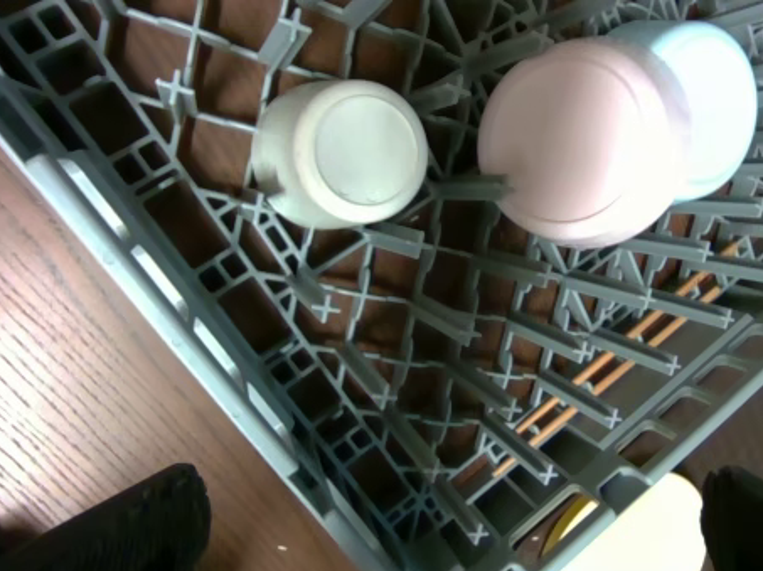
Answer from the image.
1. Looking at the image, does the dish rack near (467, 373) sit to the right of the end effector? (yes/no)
yes
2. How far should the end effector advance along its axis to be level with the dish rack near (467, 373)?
The dish rack near (467, 373): 9.3 in.
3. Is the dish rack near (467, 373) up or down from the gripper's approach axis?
Move the gripper down.
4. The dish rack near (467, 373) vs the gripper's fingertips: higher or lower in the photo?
In the photo, the dish rack near (467, 373) appears higher than the gripper's fingertips.
